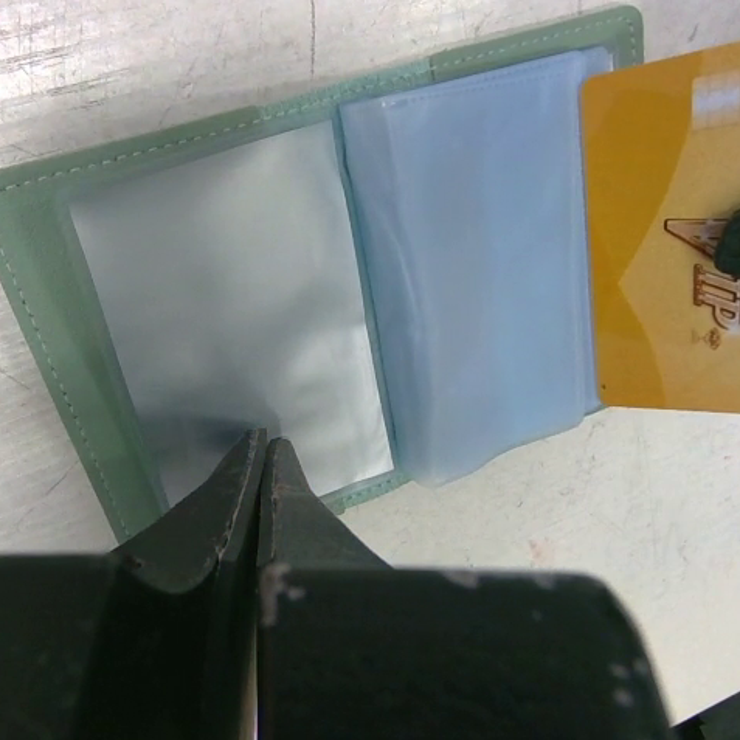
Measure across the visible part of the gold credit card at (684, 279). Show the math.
Actual span ≈ 8.1 cm
Endpoints: (684, 56), (684, 408)
Apparent span = 408 - 56 = 352 px
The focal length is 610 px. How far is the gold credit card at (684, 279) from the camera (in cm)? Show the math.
Distance from the camera = focal length · actual span / apparent span = 610 · 8.1 / 352 = 14.0 cm
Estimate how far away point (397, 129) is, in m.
0.127
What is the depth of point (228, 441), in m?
0.150
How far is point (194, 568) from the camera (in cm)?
7.1
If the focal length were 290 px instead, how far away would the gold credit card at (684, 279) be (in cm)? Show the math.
Distance from the camera = focal length · actual span / apparent span = 290 · 8.1 / 352 = 6.7 cm
